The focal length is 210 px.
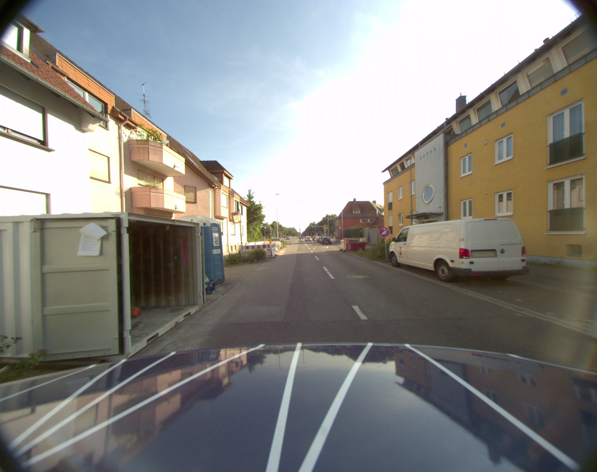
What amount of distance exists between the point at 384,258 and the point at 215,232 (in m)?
9.60

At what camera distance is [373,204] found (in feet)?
181

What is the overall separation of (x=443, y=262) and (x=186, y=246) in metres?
7.13

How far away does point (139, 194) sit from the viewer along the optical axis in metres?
12.3

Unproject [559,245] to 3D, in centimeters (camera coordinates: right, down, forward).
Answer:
(1055, 28, 850)

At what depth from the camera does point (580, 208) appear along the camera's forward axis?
795 centimetres

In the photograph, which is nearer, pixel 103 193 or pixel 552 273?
pixel 552 273

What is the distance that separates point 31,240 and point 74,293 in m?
0.76

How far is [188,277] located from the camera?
4.48m

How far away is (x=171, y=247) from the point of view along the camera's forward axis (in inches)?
177

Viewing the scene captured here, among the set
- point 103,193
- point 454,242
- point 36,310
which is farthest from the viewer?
point 103,193

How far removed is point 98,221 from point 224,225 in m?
11.2

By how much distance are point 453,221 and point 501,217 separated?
134 inches

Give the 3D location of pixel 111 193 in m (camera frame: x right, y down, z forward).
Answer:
(-9.97, -2.36, 11.10)

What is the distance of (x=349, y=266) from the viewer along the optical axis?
1146cm

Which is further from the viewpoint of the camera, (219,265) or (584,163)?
(584,163)

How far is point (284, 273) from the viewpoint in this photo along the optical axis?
9.66 meters

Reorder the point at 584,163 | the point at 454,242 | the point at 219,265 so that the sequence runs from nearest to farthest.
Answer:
the point at 454,242 → the point at 219,265 → the point at 584,163

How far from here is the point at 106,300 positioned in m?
2.52

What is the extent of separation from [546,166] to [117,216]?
814 inches

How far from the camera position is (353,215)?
2040 inches

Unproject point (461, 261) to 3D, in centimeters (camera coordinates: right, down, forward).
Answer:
(446, 63, 579)

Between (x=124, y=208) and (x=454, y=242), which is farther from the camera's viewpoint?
(x=124, y=208)
